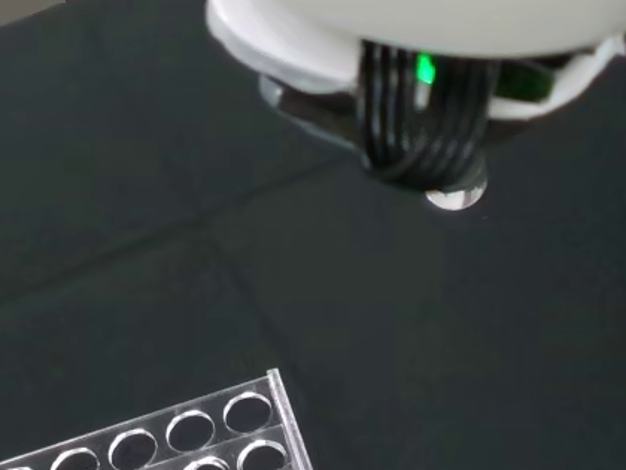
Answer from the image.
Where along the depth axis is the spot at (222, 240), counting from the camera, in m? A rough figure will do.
~0.54m
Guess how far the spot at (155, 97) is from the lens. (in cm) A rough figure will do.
~67cm
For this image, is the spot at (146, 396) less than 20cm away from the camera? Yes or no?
no
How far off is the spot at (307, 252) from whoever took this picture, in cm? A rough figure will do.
~53cm
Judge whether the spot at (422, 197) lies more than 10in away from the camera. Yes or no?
yes
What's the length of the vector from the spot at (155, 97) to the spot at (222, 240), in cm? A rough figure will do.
~17cm
